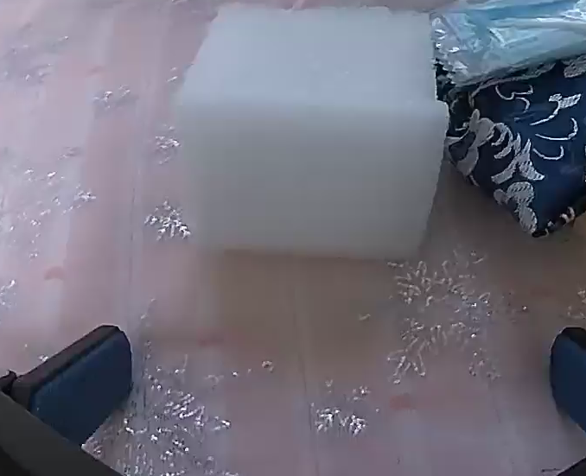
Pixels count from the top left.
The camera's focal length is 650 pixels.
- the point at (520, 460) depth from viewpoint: 0.136 meters
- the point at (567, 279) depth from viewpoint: 0.166 meters
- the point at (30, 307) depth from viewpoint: 0.168 meters
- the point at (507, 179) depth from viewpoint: 0.152 meters
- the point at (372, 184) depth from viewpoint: 0.152 meters
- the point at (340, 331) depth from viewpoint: 0.162 meters
